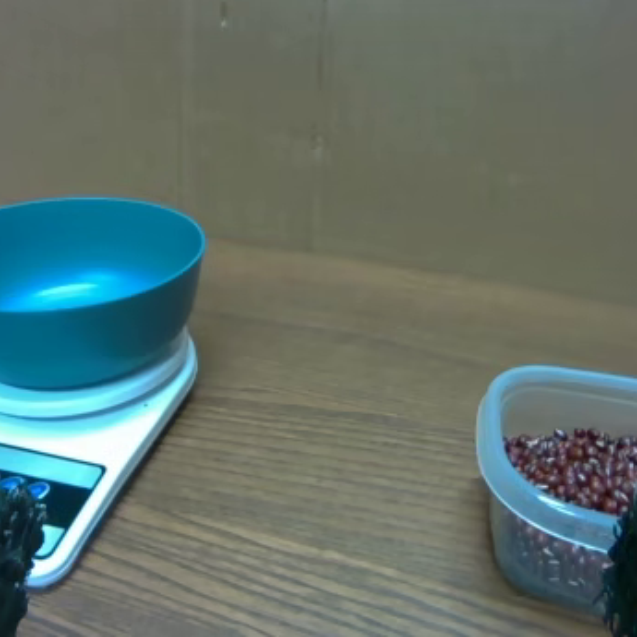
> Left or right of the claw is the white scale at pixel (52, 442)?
left
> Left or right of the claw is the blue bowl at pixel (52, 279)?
left
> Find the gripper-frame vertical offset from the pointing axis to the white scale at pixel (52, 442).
down: 134 mm
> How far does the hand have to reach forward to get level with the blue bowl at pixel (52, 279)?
around 323 mm
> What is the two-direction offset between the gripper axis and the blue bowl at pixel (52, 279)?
left: 203 mm; down: 93 mm
